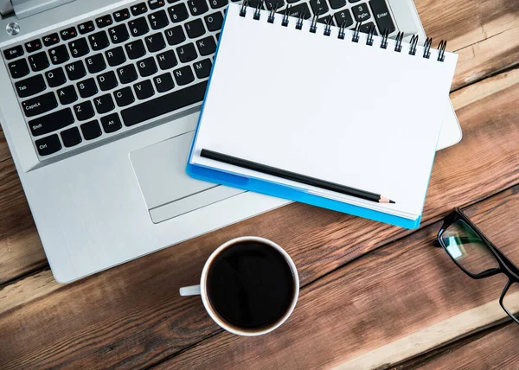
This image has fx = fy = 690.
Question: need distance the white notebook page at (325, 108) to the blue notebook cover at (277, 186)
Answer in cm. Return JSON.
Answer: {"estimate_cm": 8.2}

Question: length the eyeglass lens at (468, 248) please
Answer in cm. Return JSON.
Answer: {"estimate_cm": 5.6}

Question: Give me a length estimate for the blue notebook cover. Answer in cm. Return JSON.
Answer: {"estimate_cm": 21.5}

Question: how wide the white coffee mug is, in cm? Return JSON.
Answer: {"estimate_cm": 8.5}

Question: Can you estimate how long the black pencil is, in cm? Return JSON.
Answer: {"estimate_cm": 17.6}

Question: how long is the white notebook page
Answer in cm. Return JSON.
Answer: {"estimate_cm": 20.9}

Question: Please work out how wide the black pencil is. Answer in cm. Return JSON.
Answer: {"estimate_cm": 0.6}

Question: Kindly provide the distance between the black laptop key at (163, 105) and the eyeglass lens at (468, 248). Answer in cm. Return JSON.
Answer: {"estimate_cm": 31.8}

